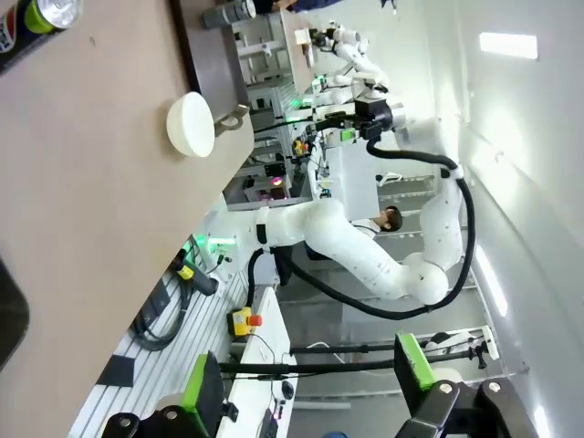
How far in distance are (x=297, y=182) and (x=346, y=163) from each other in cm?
48.1

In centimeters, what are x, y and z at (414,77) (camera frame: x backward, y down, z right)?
(-384.0, -196.6, 171.6)

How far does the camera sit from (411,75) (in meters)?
3.829

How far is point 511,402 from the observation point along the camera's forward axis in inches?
2.63

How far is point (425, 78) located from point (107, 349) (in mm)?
4600

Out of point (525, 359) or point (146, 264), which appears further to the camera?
point (525, 359)

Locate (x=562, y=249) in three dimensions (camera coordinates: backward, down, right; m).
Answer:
(-1.948, 0.184, 2.190)

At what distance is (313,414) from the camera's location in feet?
9.098

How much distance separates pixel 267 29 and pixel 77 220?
309.3 centimetres

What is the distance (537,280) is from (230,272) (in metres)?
2.730

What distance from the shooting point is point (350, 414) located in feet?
8.902

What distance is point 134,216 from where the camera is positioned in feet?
1.668

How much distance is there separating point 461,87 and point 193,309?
4.135 meters

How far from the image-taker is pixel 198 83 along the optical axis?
0.641 meters

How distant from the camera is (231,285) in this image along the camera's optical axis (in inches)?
45.25

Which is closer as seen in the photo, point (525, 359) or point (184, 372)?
point (184, 372)

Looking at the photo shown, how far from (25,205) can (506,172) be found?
3.533 metres

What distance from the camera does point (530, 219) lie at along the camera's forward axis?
2.401 metres

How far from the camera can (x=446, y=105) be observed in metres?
3.806

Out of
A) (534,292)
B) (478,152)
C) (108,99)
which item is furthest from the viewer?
(478,152)

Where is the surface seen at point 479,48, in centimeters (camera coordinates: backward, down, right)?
(-275.9, -190.4, 209.2)

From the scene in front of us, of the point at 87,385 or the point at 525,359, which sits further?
the point at 525,359

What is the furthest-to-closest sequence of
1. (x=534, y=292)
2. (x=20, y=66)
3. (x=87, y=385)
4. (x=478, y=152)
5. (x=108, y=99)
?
(x=478, y=152) > (x=534, y=292) > (x=108, y=99) > (x=87, y=385) > (x=20, y=66)
